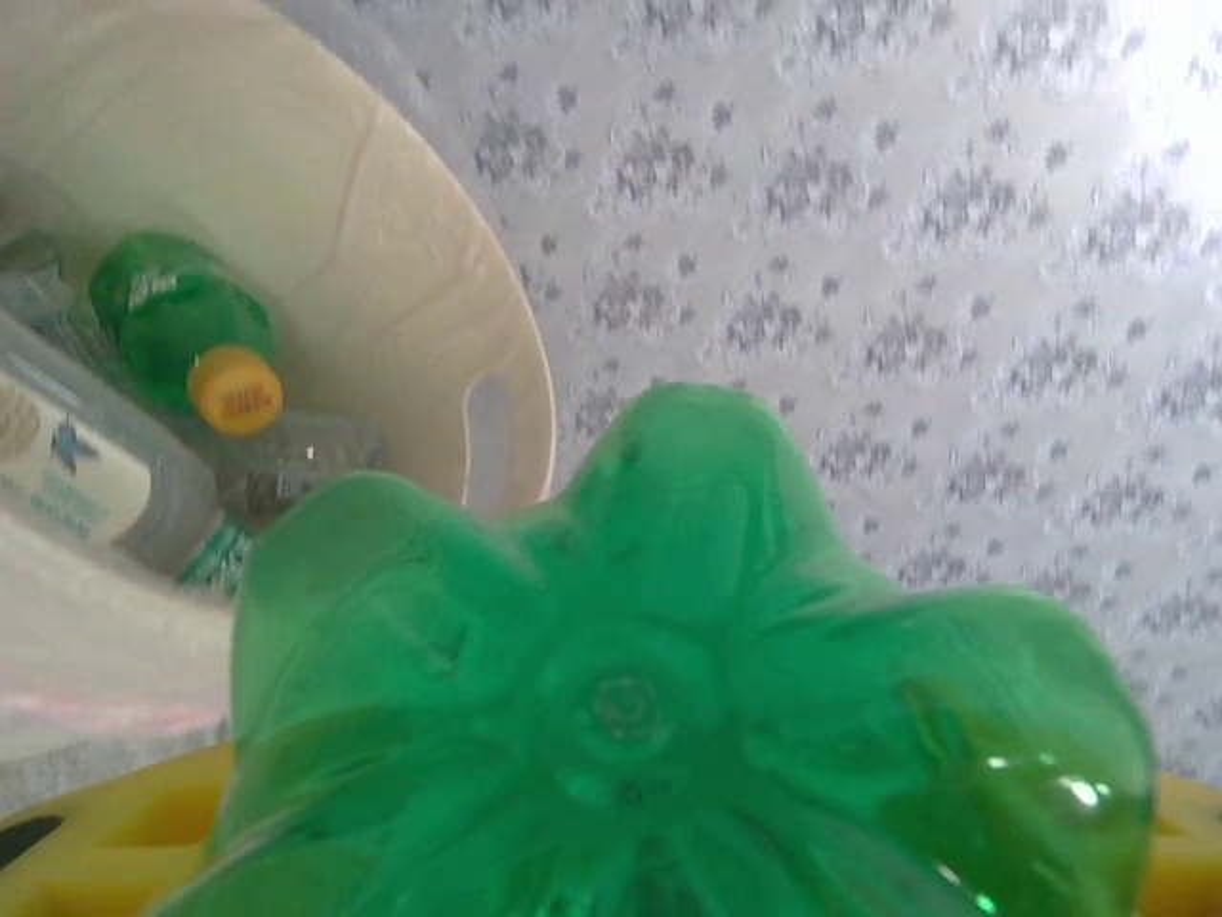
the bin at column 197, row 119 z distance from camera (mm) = 332
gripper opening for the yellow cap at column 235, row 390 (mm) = 36
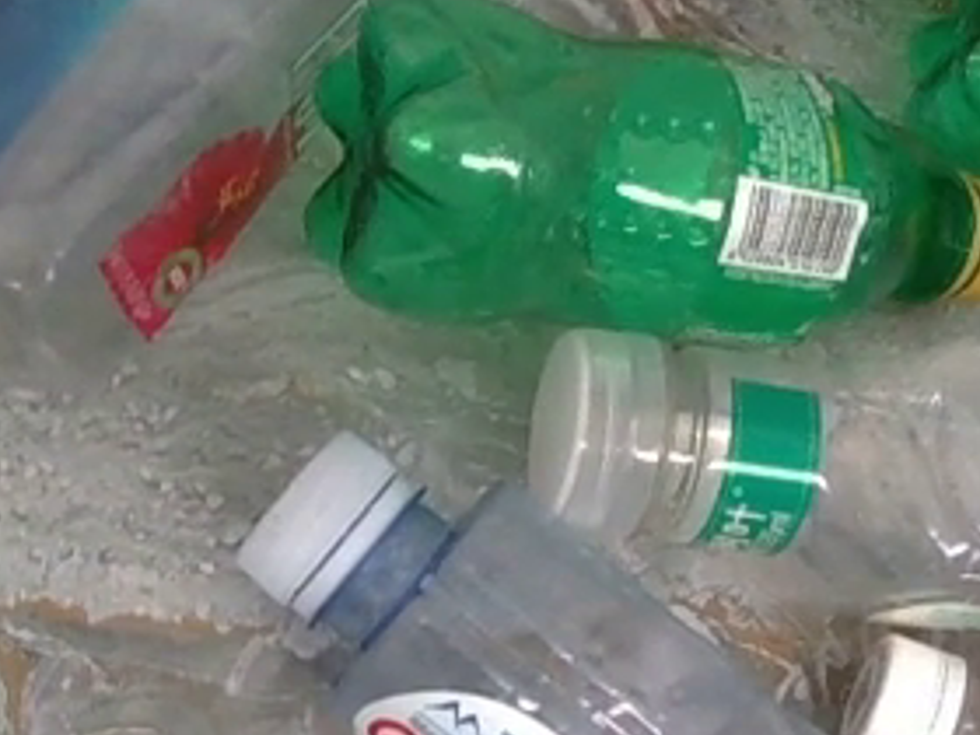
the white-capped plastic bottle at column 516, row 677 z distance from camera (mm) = 231
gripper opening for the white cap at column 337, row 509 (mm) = 18
